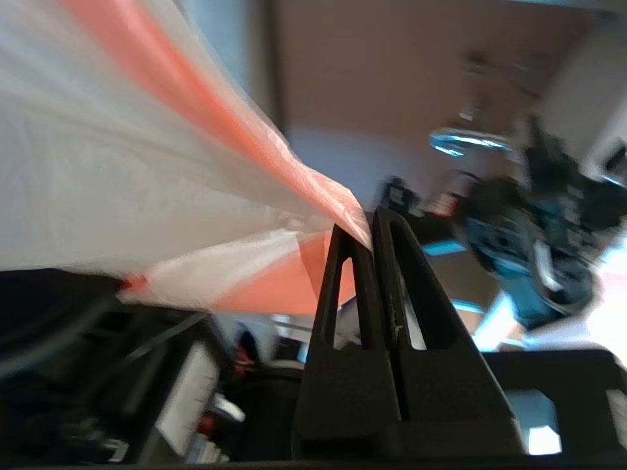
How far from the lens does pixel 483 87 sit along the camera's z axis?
3.356ft

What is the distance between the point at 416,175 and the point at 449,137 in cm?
17.3

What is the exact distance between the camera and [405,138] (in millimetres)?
1201

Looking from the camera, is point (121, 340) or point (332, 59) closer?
point (121, 340)

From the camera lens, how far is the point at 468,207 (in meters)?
0.675

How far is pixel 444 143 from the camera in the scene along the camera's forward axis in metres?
1.180

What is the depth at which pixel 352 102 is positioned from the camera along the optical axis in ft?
3.775

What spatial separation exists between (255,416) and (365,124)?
2.900 feet

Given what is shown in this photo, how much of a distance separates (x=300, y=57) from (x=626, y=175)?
784mm

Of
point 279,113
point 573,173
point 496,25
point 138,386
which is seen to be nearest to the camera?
point 138,386

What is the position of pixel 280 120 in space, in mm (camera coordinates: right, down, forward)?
(-94, -335, 1249)

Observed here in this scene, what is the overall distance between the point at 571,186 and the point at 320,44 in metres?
0.693

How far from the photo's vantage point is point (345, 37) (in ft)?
3.311

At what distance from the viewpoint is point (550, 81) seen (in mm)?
960

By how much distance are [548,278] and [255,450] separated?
0.535 m

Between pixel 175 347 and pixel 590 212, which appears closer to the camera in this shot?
pixel 175 347

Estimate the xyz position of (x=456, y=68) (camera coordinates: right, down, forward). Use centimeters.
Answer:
(34.5, -40.1, 100.9)

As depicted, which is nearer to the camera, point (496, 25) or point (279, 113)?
point (496, 25)

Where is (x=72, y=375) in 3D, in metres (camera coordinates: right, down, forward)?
(-0.228, 0.133, 0.411)

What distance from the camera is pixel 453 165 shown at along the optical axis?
1.220 m

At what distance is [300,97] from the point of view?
46.25 inches

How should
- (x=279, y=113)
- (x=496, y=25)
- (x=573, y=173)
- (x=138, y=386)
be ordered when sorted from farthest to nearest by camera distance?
(x=279, y=113) > (x=496, y=25) > (x=573, y=173) > (x=138, y=386)

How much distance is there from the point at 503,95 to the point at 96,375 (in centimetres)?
102.5
